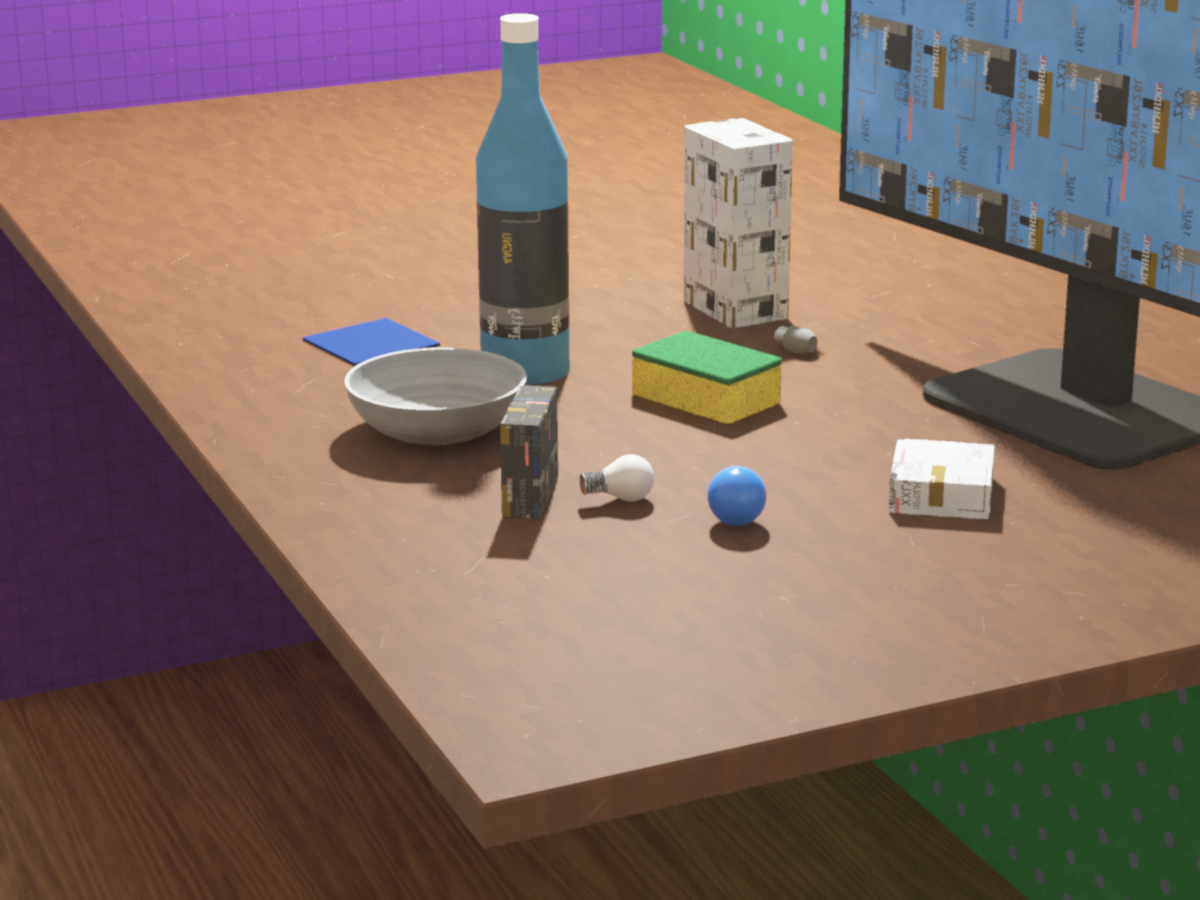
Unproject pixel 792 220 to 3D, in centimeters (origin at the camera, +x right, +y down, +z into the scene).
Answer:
(19.7, -23.4, 252.0)

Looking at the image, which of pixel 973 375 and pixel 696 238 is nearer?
pixel 973 375

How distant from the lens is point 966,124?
6.654ft

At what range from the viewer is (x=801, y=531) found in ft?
5.833

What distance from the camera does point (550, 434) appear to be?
182.9 cm

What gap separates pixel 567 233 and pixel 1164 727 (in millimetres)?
831

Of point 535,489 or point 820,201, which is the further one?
point 820,201

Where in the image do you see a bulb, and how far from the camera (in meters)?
[620, 479], 1.813 meters

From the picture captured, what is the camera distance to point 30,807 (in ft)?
9.601

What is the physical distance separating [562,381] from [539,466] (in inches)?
11.74

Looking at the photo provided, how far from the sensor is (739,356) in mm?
2011

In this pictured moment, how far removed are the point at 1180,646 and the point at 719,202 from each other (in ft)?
2.386

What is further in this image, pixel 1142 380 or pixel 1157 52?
pixel 1142 380

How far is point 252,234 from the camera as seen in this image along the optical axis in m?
2.484

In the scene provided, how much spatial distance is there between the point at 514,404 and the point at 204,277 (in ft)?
2.082

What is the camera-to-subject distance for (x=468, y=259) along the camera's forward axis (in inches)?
94.51

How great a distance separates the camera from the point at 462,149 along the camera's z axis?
2.793 meters

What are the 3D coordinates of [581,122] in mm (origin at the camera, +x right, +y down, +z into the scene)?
(-22, -386, 2907)
